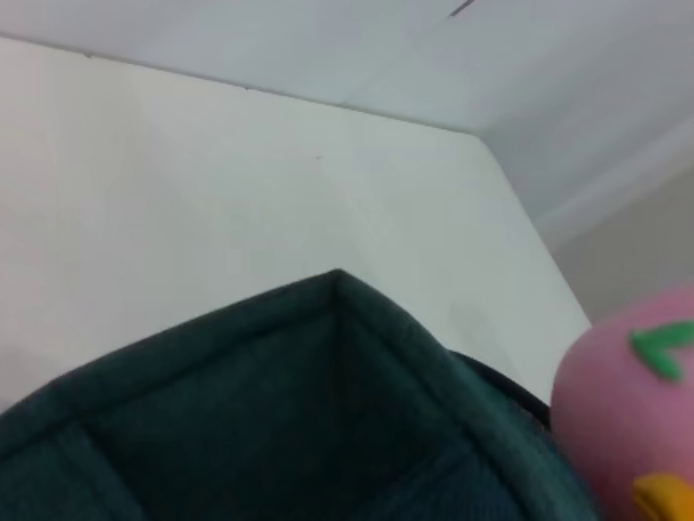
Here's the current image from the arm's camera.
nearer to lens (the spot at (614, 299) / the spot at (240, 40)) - The spot at (240, 40).
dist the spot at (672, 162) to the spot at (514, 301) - 0.66 m.
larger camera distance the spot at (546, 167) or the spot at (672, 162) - The spot at (672, 162).
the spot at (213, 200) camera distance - 0.50 m.
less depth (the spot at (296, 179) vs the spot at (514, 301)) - The spot at (296, 179).
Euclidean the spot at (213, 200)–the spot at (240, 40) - 0.10 m.
